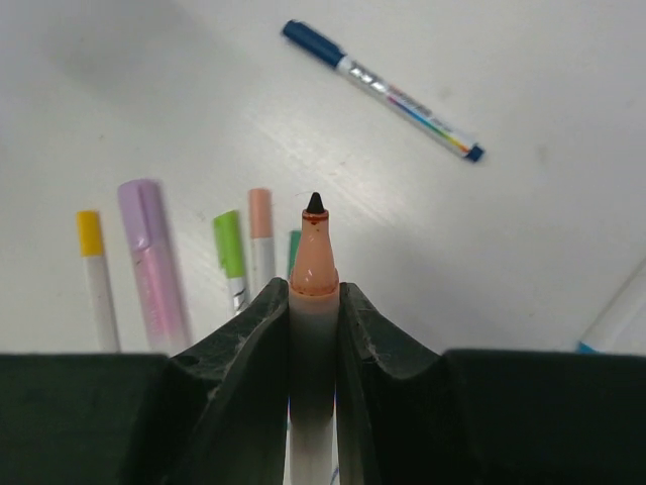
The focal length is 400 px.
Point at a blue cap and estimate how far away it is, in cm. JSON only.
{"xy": [299, 32], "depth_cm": 23.8}
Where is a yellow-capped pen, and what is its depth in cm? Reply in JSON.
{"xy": [88, 222], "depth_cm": 26.4}
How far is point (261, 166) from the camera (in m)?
0.25
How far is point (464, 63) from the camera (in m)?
0.23
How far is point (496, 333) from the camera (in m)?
0.23
